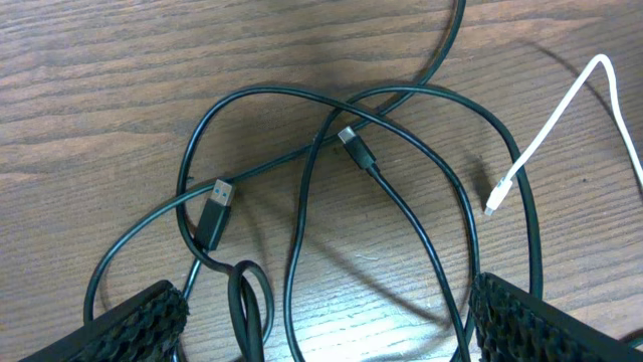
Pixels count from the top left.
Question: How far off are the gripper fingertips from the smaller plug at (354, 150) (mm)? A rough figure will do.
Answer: Around 102 mm

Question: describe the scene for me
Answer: Several dark cables are looped and crossed over a brown wood-grain surface, with a couple of their connectors lying exposed. A white cable end comes in from the right side. Two dark gripper fingers show at the bottom left and bottom right.

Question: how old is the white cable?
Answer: Can't tell its age from a photo.

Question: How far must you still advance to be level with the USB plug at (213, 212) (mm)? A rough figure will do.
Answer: Around 85 mm

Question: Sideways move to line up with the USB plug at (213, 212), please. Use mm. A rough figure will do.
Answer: Left 61 mm

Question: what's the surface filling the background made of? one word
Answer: Wood

